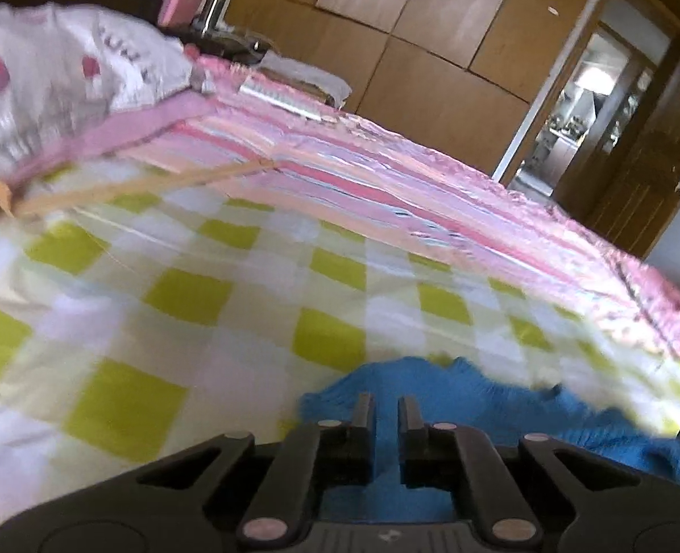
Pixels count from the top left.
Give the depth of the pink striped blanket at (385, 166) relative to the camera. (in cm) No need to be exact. 80 cm.
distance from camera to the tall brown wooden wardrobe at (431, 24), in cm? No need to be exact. 185 cm.
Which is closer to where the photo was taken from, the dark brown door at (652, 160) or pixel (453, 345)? Pixel (453, 345).
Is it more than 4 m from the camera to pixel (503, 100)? No.
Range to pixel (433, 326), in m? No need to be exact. 0.38 m.
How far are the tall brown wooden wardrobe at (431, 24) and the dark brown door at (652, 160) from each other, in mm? 1810 mm.
